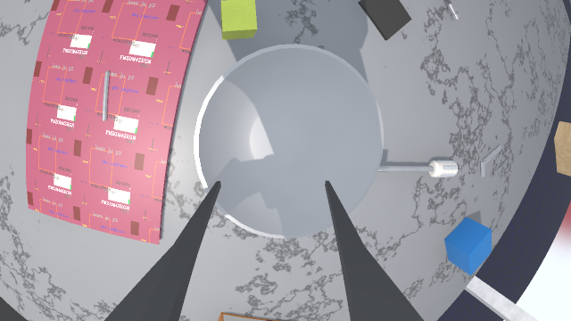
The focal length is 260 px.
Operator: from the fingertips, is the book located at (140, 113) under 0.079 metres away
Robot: nope
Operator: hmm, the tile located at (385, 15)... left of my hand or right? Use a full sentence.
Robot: In this image, the tile located at (385, 15) sits on the gripper's right.
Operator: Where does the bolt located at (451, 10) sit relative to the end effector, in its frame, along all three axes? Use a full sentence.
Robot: To touch the bolt located at (451, 10), the robot must shift its gripper 0.215 metres to the right, 0.148 metres up and 0.152 metres forward.
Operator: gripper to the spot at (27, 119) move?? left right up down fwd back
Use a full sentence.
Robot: The TCP reaches the spot at (27, 119) after a tool-frame translation of 0.239 metres to the left, 0.055 metres up and 0.011 metres forward.
